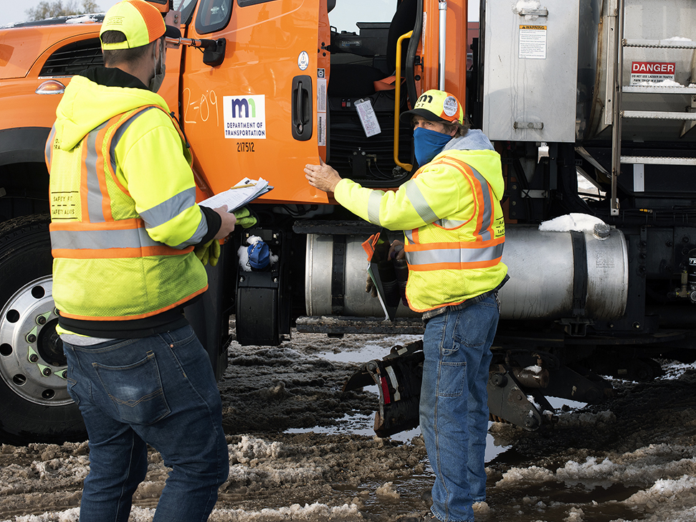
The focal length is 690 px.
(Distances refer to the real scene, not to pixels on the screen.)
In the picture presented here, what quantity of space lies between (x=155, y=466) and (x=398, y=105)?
2.33 meters

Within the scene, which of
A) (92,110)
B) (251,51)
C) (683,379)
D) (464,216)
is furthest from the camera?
(683,379)

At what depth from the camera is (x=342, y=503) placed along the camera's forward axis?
322 cm

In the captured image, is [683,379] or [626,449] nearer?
[626,449]

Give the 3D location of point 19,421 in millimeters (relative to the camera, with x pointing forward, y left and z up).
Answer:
(3755, 1807, -881)

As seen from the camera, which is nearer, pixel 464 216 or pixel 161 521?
pixel 161 521

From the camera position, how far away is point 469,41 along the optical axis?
514 centimetres

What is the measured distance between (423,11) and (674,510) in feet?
8.87

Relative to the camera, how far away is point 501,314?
3.82m

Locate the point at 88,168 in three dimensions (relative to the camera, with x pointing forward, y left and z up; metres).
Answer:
(2.02, 0.76, 0.27)

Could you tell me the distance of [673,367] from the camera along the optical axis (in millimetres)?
5866

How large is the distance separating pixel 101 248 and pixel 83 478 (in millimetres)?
1906

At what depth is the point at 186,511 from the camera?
2092 mm

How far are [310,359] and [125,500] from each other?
367 centimetres

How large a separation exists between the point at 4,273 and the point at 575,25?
3379 millimetres

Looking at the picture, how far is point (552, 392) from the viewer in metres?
4.05

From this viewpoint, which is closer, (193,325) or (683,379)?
(193,325)

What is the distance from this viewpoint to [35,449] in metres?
3.81

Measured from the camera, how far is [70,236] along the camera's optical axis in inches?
81.7

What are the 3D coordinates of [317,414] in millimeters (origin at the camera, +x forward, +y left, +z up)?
(4665, 204, -1034)

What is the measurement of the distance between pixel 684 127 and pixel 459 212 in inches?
72.5

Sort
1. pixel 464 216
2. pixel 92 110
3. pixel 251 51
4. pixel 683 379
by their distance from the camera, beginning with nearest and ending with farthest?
pixel 92 110 → pixel 464 216 → pixel 251 51 → pixel 683 379

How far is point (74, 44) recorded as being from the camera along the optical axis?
14.6ft
